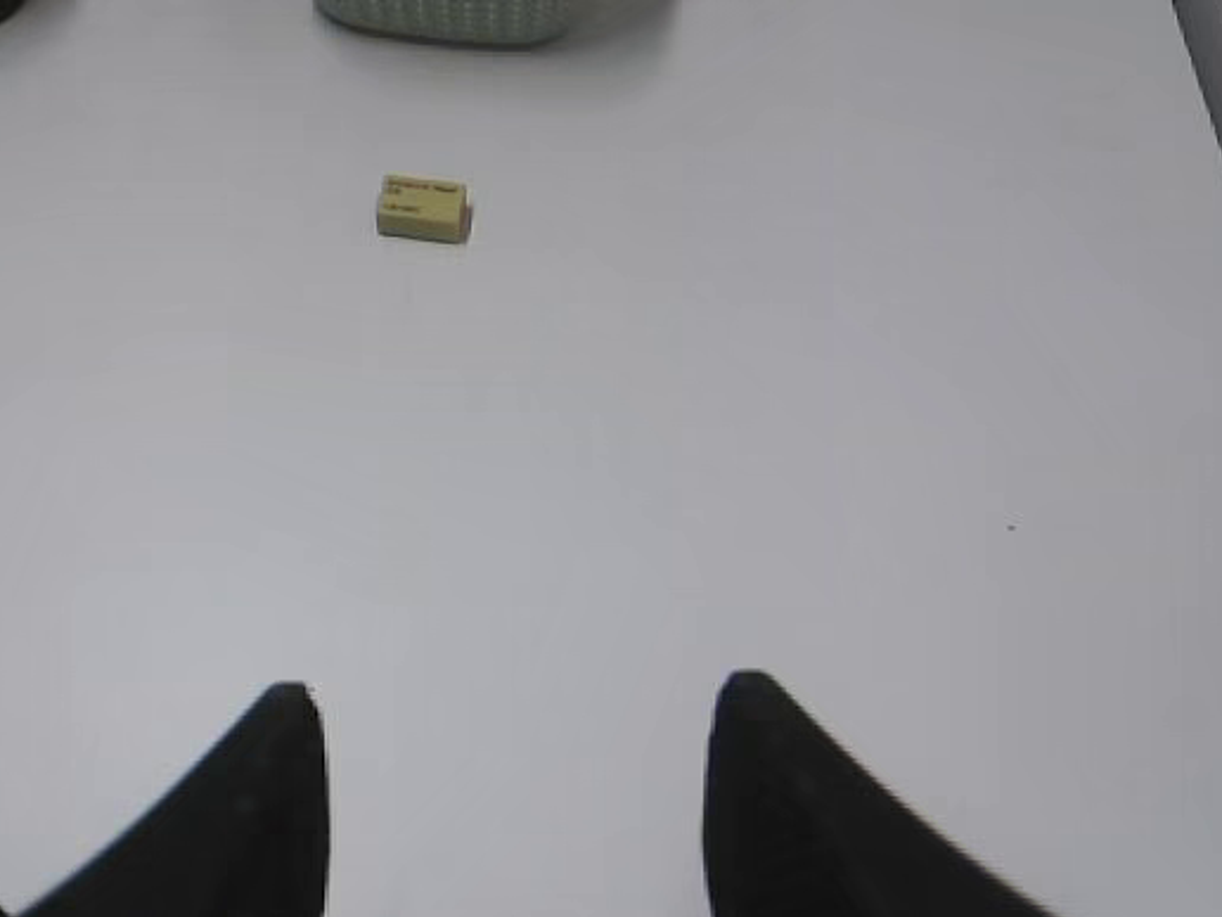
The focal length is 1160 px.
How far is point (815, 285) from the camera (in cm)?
43.2
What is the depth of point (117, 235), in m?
0.44
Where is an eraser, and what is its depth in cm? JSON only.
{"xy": [417, 207], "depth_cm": 43.5}
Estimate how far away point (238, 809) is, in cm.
9.1
